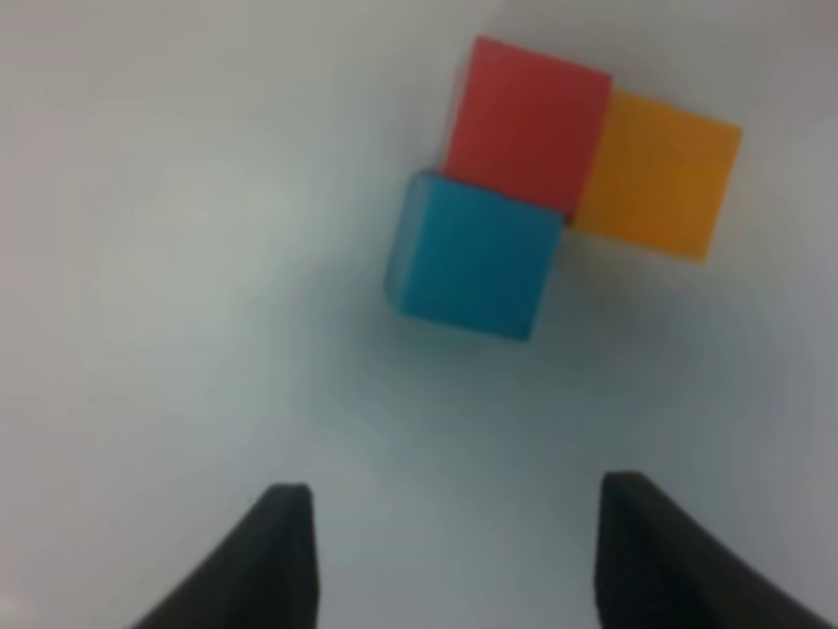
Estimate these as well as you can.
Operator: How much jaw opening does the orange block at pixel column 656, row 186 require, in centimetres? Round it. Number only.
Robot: 4
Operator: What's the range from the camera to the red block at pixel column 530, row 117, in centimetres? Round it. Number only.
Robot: 22
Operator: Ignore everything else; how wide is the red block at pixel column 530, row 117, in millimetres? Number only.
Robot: 39
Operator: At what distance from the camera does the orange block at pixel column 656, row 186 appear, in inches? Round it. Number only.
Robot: 9
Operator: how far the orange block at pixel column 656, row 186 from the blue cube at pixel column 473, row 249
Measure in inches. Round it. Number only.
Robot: 2
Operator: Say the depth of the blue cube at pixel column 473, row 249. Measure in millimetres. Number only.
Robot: 218
